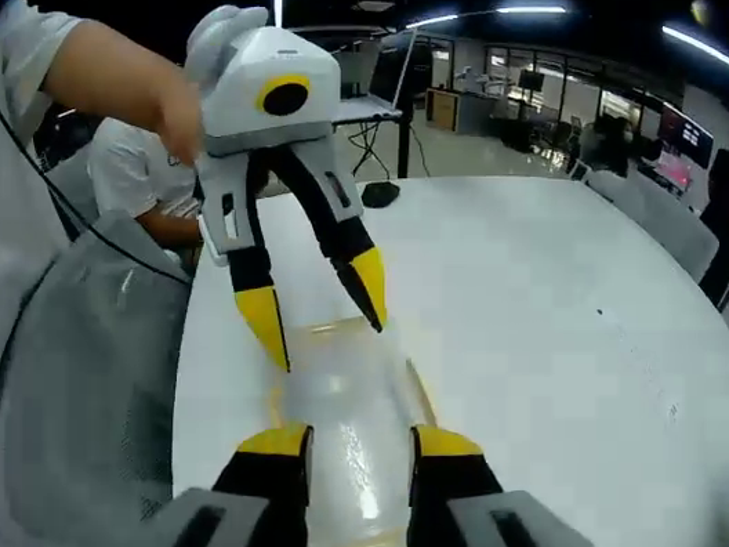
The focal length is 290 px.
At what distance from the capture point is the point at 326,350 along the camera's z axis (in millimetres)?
308

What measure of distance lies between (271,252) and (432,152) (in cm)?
314.1

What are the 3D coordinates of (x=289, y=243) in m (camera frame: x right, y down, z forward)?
(-0.123, -0.049, 0.463)

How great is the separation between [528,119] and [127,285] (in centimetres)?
514.7

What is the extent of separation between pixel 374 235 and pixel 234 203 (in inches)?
13.53

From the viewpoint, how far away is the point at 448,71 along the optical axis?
4219 millimetres

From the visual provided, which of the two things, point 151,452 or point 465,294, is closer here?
point 151,452

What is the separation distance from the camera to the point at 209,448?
0.21 metres

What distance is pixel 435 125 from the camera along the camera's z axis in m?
4.33

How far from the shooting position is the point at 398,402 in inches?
10.26

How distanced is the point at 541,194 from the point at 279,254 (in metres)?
0.70

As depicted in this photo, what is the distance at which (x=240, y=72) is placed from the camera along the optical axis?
0.10 metres

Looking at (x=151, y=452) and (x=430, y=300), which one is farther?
(x=430, y=300)

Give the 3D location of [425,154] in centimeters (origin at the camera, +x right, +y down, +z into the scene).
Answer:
(69.9, -135.1, 304.8)

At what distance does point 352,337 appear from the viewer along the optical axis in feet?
1.05

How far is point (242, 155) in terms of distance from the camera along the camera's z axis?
0.504ft

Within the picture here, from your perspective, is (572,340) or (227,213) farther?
(572,340)

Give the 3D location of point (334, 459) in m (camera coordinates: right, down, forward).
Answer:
(-0.025, 0.162, 0.216)

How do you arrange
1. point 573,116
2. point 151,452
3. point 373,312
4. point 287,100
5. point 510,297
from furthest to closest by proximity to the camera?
point 573,116
point 510,297
point 151,452
point 373,312
point 287,100

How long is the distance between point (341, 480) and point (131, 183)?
2.544 feet

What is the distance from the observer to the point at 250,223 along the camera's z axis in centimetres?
15.2

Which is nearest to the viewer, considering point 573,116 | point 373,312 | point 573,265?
point 373,312

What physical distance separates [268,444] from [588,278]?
0.55 metres
